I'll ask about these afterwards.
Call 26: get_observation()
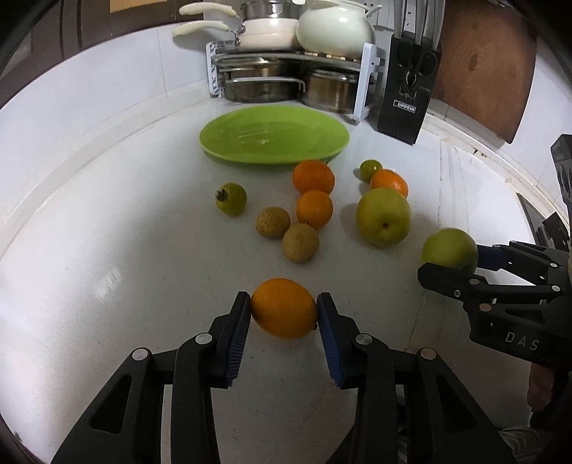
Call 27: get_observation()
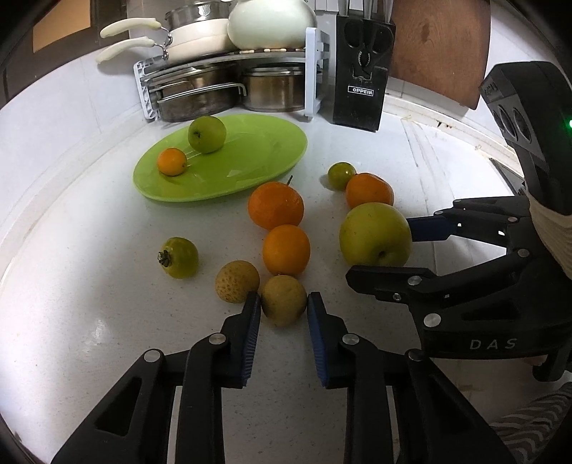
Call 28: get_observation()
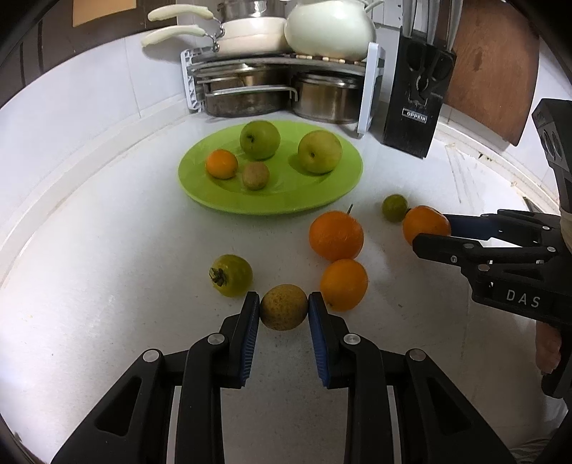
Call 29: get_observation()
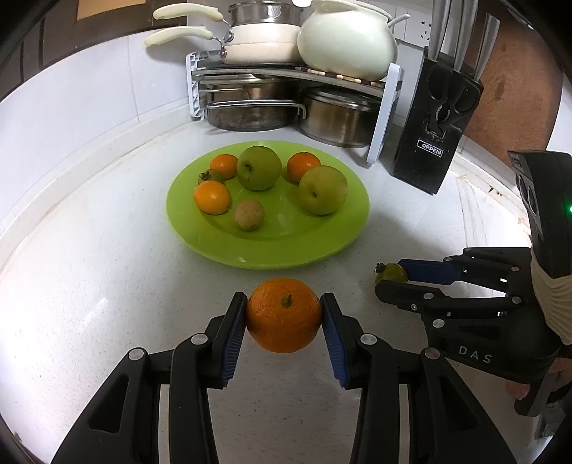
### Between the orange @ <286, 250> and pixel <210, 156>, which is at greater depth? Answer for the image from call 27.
pixel <210, 156>

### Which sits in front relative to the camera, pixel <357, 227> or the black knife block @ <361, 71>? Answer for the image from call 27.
pixel <357, 227>

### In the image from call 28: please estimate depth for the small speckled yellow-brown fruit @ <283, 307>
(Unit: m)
Its depth is about 0.111 m.

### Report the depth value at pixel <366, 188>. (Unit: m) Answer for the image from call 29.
It's 0.277 m away.

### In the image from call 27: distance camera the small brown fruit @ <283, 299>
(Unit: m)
0.114 m or so.

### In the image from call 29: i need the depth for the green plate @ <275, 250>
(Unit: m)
Roughly 0.181 m.

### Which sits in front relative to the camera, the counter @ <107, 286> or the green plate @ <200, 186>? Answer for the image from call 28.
The nearer one is the counter.

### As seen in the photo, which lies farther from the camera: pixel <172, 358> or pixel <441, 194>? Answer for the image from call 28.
Pixel <441, 194>.

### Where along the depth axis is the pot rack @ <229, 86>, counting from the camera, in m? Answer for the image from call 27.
Roughly 0.331 m from the viewpoint.

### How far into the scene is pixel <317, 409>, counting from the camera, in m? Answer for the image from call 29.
It's roughly 0.113 m from the lens.

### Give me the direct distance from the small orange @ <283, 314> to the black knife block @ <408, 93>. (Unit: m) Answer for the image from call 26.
approx 0.410 m

